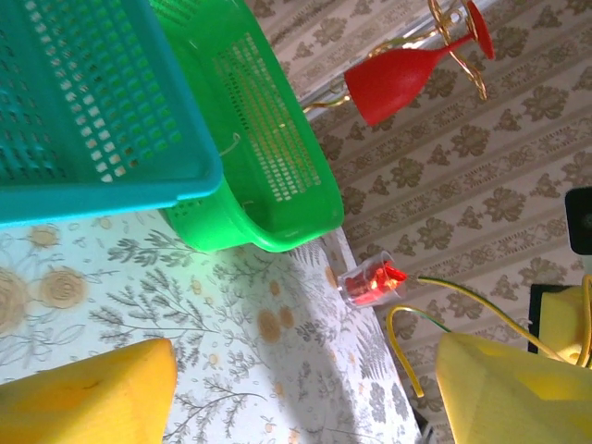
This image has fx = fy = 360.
[INFO] estimated depth of the point at (x=220, y=427): 11.7 inches.
[INFO] far object the point at (x=279, y=415) vs the point at (x=524, y=138): The point at (x=524, y=138).
[INFO] measured distance the point at (x=42, y=225) to the point at (x=289, y=32): 22.6 inches.
[INFO] further back: the point at (x=42, y=225) or the point at (x=483, y=287): The point at (x=483, y=287).
[INFO] further back: the point at (x=289, y=32) or the point at (x=333, y=344): The point at (x=289, y=32).
[INFO] the point at (x=483, y=287) distance from the point at (x=524, y=138): 11.2 inches.
